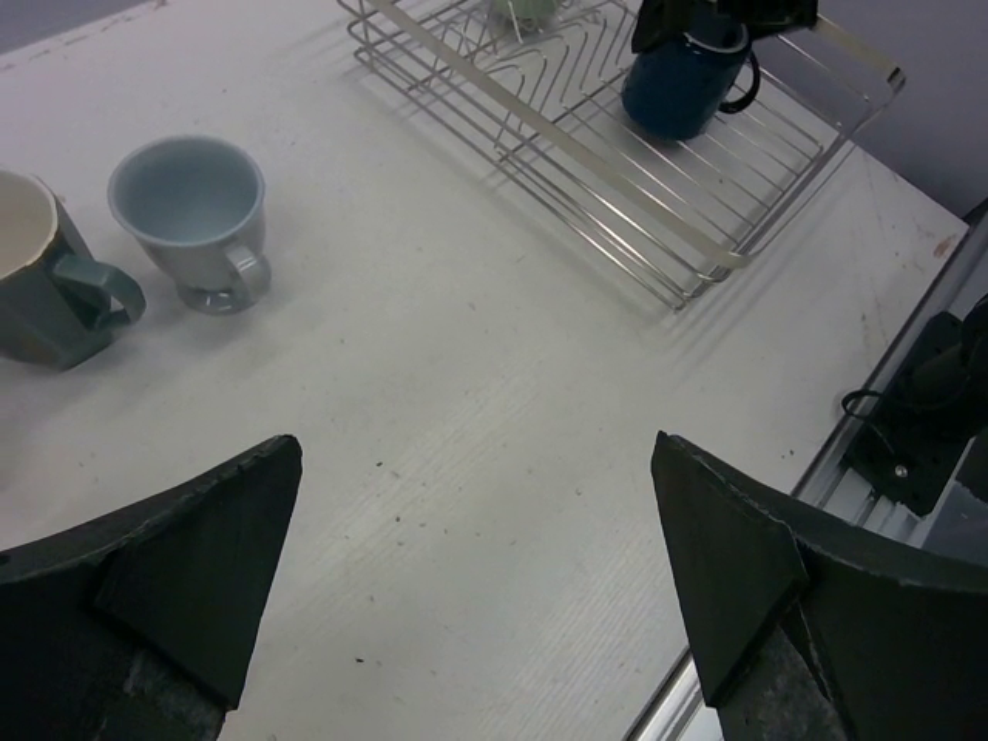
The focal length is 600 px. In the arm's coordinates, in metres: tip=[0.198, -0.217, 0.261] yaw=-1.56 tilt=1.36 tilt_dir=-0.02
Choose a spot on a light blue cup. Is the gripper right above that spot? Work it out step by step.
Light blue cup: pixel (187, 193)
Where the gripper would land: (421, 615)
Offset right in the image ≈ -0.169 m
Offset up in the image ≈ 0.238 m
Image right, in the arm's axes = (cos(yaw), sin(yaw)) = (cos(-1.56), sin(-1.56)) = (0.011, -1.000)
Image up, in the arm's axes = (-sin(yaw), cos(yaw)) = (1.000, 0.011)
Move = offset right × image right + offset up × image up = -0.169 × (0.011, -1.000) + 0.238 × (1.000, 0.011) = (0.236, 0.172) m
Target = tip + move = (0.198, -0.217) + (0.236, 0.172) = (0.434, -0.045) m
Distance to move = √(0.236² + 0.172²) = 0.292 m
Lined up (within 0.02 m)? 0.292 ≥ 0.02, so no
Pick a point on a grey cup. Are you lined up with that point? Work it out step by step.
Grey cup: pixel (59, 317)
Where the gripper would land: (421, 615)
Offset right in the image ≈ -0.217 m
Offset up in the image ≈ 0.142 m
Image right, in the arm's axes = (cos(yaw), sin(yaw)) = (cos(-1.56), sin(-1.56)) = (0.011, -1.000)
Image up, in the arm's axes = (-sin(yaw), cos(yaw)) = (1.000, 0.011)
Move = offset right × image right + offset up × image up = -0.217 × (0.011, -1.000) + 0.142 × (1.000, 0.011) = (0.140, 0.219) m
Target = tip + move = (0.198, -0.217) + (0.140, 0.219) = (0.338, 0.002) m
Distance to move = √(0.140² + 0.219²) = 0.260 m
Lined up (within 0.02 m)? 0.260 ≥ 0.02, so no
